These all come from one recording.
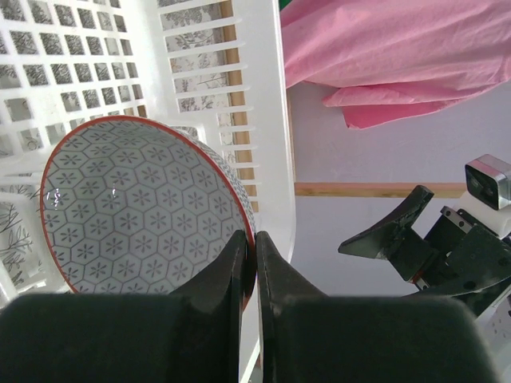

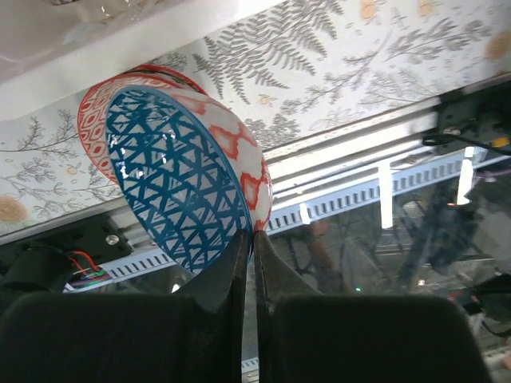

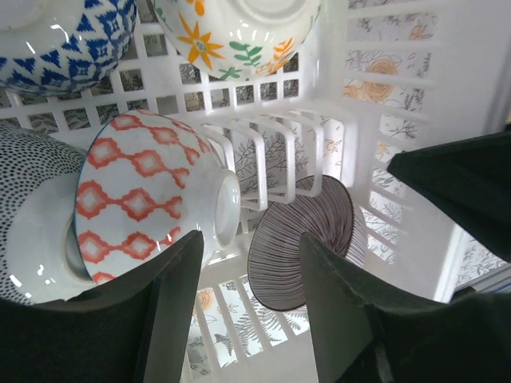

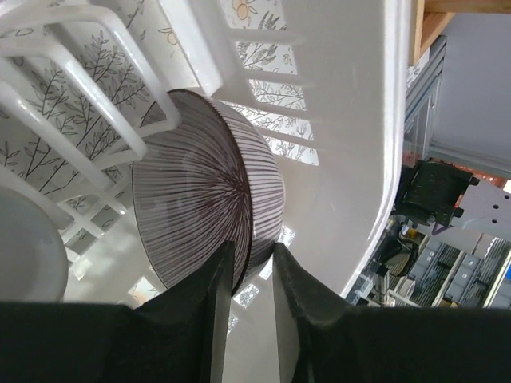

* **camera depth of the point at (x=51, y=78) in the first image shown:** 8.7 inches.
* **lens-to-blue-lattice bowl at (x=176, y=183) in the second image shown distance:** 7.9 inches.
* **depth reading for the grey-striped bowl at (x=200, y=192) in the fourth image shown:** 7.3 inches.
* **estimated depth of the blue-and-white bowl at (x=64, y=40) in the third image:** 5.8 inches.
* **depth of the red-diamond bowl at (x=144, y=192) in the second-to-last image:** 5.7 inches.
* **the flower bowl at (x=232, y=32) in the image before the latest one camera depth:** 6.9 inches.
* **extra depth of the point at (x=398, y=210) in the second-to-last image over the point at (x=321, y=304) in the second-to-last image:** 4.7 inches.
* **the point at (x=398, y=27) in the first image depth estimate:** 18.0 inches.
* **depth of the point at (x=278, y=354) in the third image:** 8.8 inches.
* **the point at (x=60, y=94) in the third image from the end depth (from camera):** 6.0 inches.
